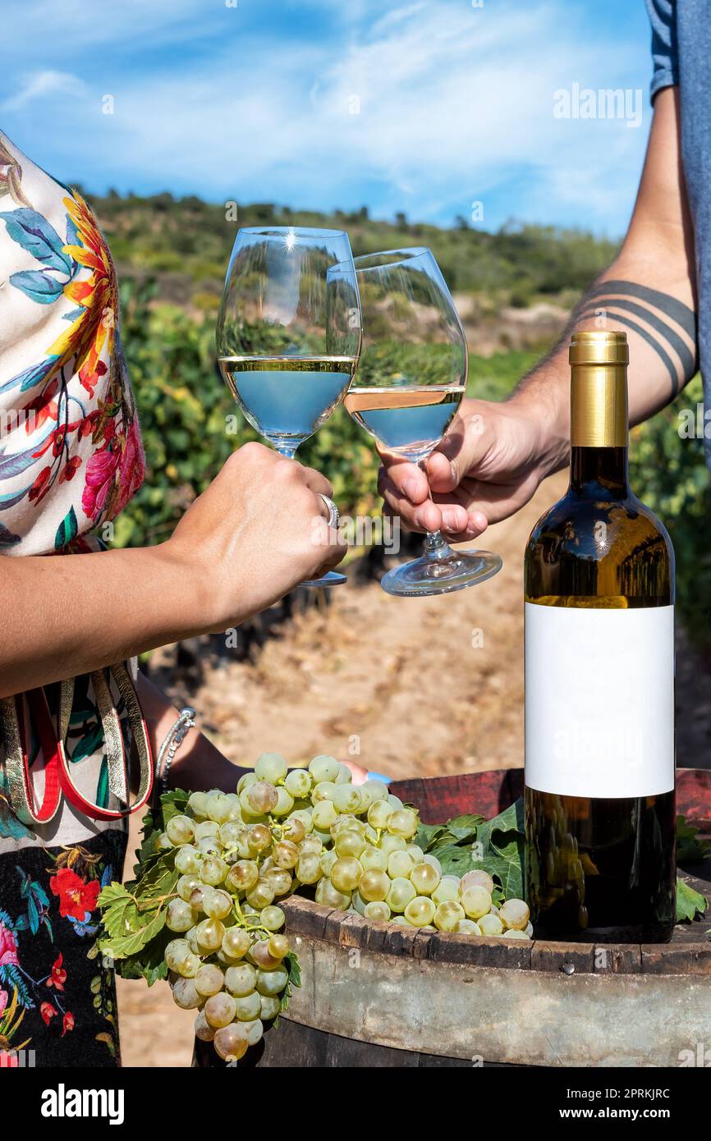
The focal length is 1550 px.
Depth comparison of the beaded bracelet and the blank white wine label: the farther is the beaded bracelet.
Ranking the wine glass near x=289, y=332 and the wine bottle by depth, the farther comes out as the wine glass.
In this image, the depth of the point at x=115, y=903 is roughly 79.3 cm.
The z-distance from the camera to the bunch of green grapes is 76.9 cm.
The Euclidean distance from the beaded bracelet near x=173, y=745 to the wine glass near x=289, y=332 measures 25.9 cm.
The point at x=115, y=903 and the wine bottle near x=602, y=684 sit about 27.5 cm from each other.
The depth of the point at x=561, y=665 is 72.7 cm.
